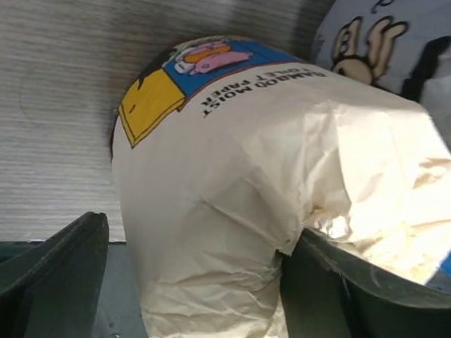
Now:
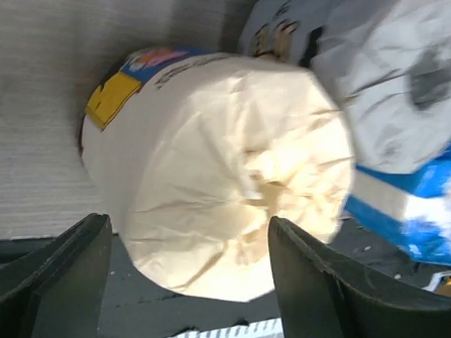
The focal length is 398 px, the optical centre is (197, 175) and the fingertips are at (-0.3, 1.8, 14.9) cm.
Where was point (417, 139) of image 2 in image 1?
out of view
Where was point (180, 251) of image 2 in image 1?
[210, 331]
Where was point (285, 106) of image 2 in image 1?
[381, 159]
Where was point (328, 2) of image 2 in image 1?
out of view
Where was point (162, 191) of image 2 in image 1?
[195, 260]
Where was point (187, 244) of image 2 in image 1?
[219, 323]
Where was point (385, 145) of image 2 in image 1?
out of view
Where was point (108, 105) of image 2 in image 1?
[143, 114]
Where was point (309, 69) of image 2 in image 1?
[421, 101]
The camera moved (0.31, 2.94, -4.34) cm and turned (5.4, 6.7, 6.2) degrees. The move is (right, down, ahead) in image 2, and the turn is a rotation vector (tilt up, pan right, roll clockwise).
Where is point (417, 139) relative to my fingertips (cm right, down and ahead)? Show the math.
In image 1: out of view, so can't triangulate
Depth ≈ 20.9 cm
Right of the camera = (x - centre x) * depth / focal length = (417 - 197) * 20.9 / 398 = 11.6 cm
Down from the camera = (y - centre y) * depth / focal length = (139 - 175) * 20.9 / 398 = -1.9 cm
From the fingertips = (right, down, depth) - fingertips = (11.6, -1.9, 20.9) - (-0.3, 1.8, 14.9) = (11.9, -3.7, 6.0) cm
Would closing now pinch that exact spot? no
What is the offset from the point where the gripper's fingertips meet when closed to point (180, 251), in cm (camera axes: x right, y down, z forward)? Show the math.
In image 1: (210, 331)
Lens distortion: small
With the camera's turn undone = (210, 331) rotated by (-5.4, -6.7, -6.2) degrees = (183, 376)
Disparity in y = 376 - 251 = 125 px
Pixels from centre = 376 - 175 = 201 px
Depth = (focal length * move down - pixels from centre * move ahead) / disparity = (398 * 2.94 - 201 * (-4.34)) / 125 = (1170.12 - (-872.34)) / 125 = 2042.46 / 125 = 16.3 cm
Right of the camera = (x - centre x) * depth / focal length = (180 - 197) * 16.3 / 398 = -0.7 cm
Down from the camera = (y - centre y) * depth / focal length = (251 - 175) * 16.3 / 398 = 3.1 cm
From the fingertips = (right, down, depth) - fingertips = (-0.7, 3.1, 16.3) - (-0.3, 1.8, 14.9) = (-0.4, 1.3, 1.4) cm
Would closing now pinch that exact spot? no
